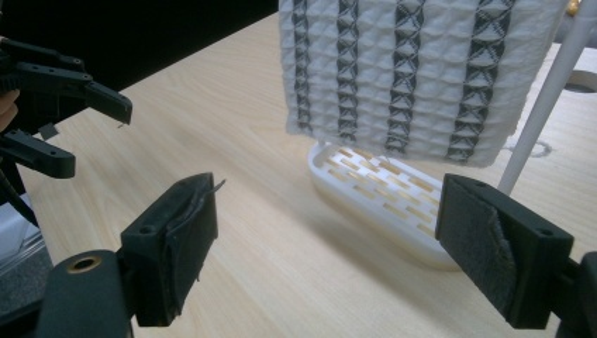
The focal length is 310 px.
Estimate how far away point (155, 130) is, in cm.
40.8
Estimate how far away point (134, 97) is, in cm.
48.4
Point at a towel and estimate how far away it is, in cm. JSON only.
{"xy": [414, 69], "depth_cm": 15.2}
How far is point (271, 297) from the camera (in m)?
0.222
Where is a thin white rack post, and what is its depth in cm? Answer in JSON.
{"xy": [538, 111], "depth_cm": 13.7}
